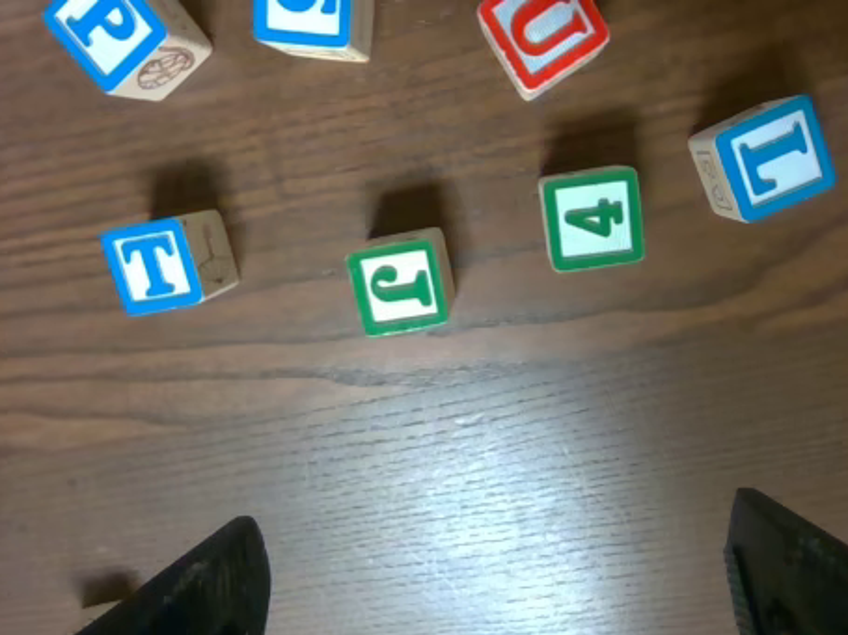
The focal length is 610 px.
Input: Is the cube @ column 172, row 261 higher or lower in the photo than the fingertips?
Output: The cube @ column 172, row 261 is higher in the photo.
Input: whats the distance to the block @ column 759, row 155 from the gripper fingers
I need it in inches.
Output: About 6.0 inches.
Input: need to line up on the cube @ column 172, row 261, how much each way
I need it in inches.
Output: Translate 4.1 inches to the left and 0.3 inches up.
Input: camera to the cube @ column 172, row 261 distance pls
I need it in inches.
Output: The depth is 8.1 inches.
